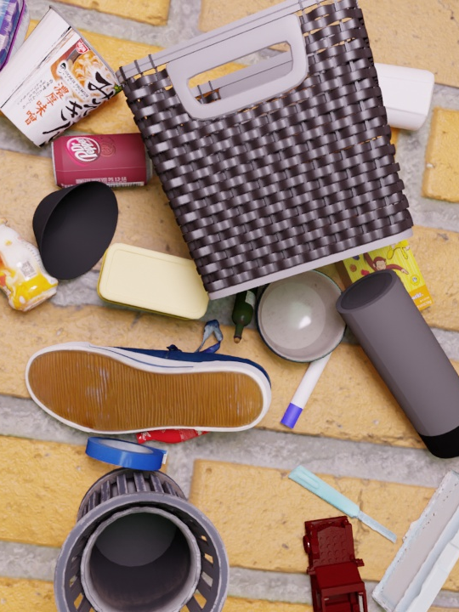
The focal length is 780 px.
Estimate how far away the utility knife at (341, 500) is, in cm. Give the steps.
Opposite edges: (292, 469), (396, 539)
True span across the line of sight ≈ 16.1 cm
Apparent span = √((396 − 292)² + (539 − 469)²) = 125 px
Depth = focal length × true span ÷ apparent span = 780 × 16.1 ÷ 125 = 100.5 cm
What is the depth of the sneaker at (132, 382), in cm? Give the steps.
Opposite edges: (27, 387), (270, 391)
True span across the line of sight ≈ 29.2 cm
Apparent span = √((270 − 27)² + (391 − 387)²) = 243 px
Depth = focal length × true span ÷ apparent span = 780 × 29.2 ÷ 243 = 93.7 cm
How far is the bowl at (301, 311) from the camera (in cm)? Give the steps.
Opposite edges: (305, 272), (305, 363)
True span across the line of sight ≈ 11.4 cm
Apparent span = 363 − 272 = 91 px
Depth = focal length × true span ÷ apparent span = 780 × 11.4 ÷ 91 = 97.7 cm
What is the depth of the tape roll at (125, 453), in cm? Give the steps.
Opposite edges: (86, 444), (165, 463)
True span across the line of sight ≈ 9.5 cm
Apparent span = √((165 − 86)² + (463 − 444)²) = 81 px
Depth = focal length × true span ÷ apparent span = 780 × 9.5 ÷ 81 = 91.5 cm
